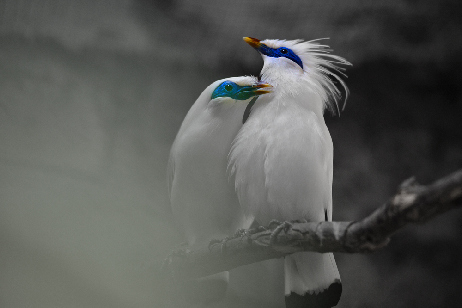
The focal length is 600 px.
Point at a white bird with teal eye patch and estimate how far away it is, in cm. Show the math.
Location: (208, 174)
Edge pixels: (195, 302), (221, 80)
Apparent size = √((221 − 195)² + (302 − 80)²) = 224 px
Real size ≈ 18.5 cm
Distance = focal length × real size / apparent size = 600 × 18.5 / 224 = 49.6 cm
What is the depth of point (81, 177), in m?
0.557
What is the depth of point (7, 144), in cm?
54.6
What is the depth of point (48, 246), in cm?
50.6
